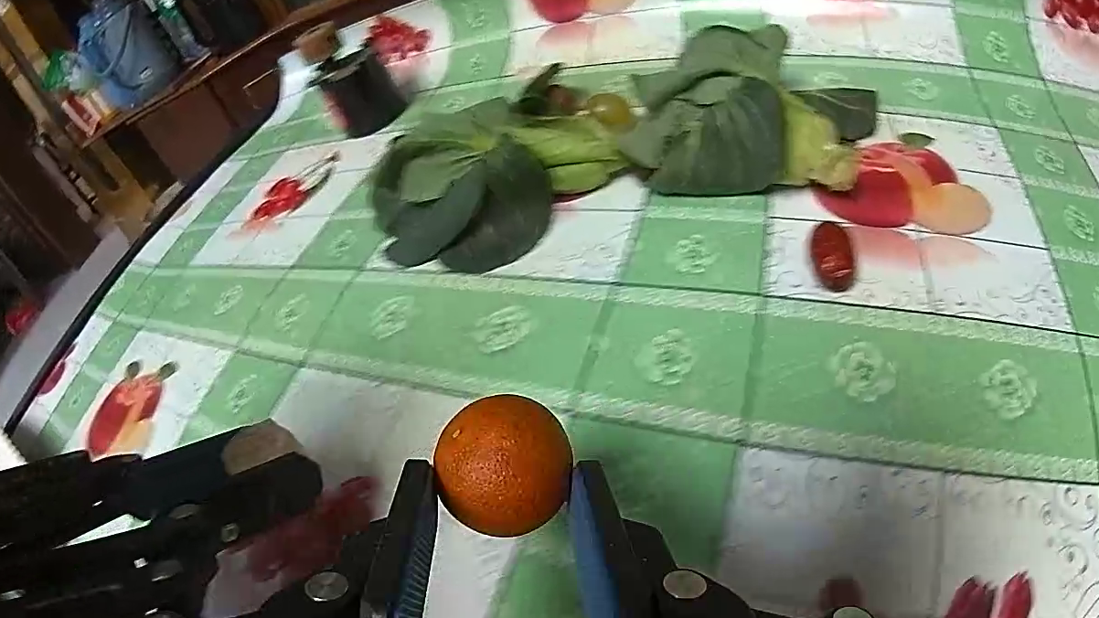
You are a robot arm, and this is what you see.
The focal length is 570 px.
I'm about to grab the orange at (504, 464). How wide is it (m)? Tell me briefly.
=> My estimate is 0.029 m.
Tell me how far into the scene the red date at (833, 254) sits, measured from the camera. Use m. Tell me briefly.
=> 0.175 m.
Depth of the orange at (504, 464) from the viewer (m)? Tell me briefly.
=> Close to 0.111 m.
